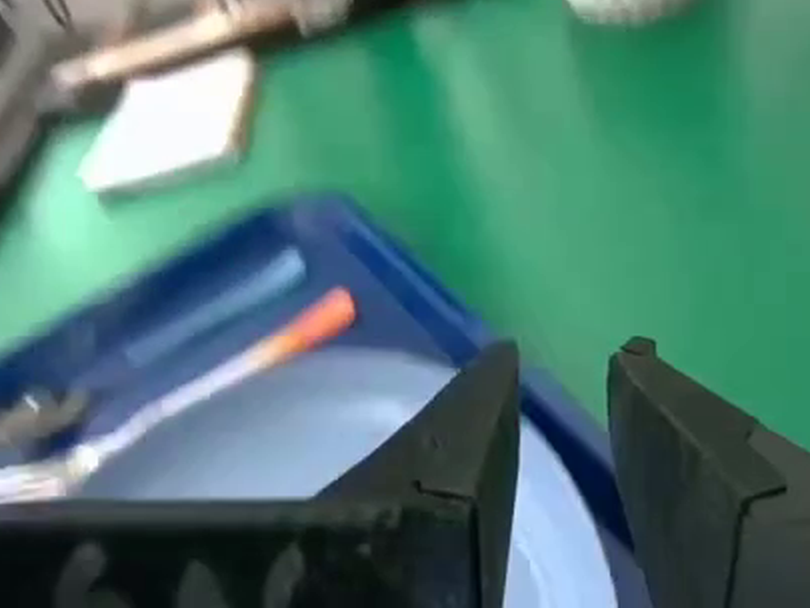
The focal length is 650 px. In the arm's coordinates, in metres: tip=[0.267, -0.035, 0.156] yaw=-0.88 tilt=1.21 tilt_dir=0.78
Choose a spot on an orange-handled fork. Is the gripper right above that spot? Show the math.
Orange-handled fork: pixel (47, 479)
Going straight down, the gripper lands: below the image
Error right in the image: about -0.275 m
Error up in the image: about 0.094 m
Image right, in the arm's axes = (cos(yaw), sin(yaw)) = (cos(-0.88), sin(-0.88)) = (0.637, -0.771)
Image up, in the arm's axes = (-sin(yaw), cos(yaw)) = (0.771, 0.637)
Move = error right * image right + error up * image up = -0.275 * (0.637, -0.771) + 0.094 * (0.771, 0.637) = (-0.103, 0.272) m
Goal = tip + move = (0.267, -0.035) + (-0.103, 0.272) = (0.164, 0.237) m
Distance to move = sqrt((-0.103)^2 + 0.272^2) = 0.291 m
Lined up (within 0.02 m)? 0.291 >= 0.02, so no
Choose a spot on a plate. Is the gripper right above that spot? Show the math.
Plate: pixel (273, 439)
Going straight down, the gripper lands: below the image
Error right in the image: about -0.152 m
Error up in the image: about 0.096 m
Image right, in the arm's axes = (cos(yaw), sin(yaw)) = (cos(-0.88), sin(-0.88)) = (0.637, -0.771)
Image up, in the arm's axes = (-sin(yaw), cos(yaw)) = (0.771, 0.637)
Move = error right * image right + error up * image up = -0.152 * (0.637, -0.771) + 0.096 * (0.771, 0.637) = (-0.023, 0.178) m
Goal = tip + move = (0.267, -0.035) + (-0.023, 0.178) = (0.244, 0.143) m
Distance to move = sqrt((-0.023)^2 + 0.178^2) = 0.179 m
Lined up (within 0.02 m)? 0.179 >= 0.02, so no
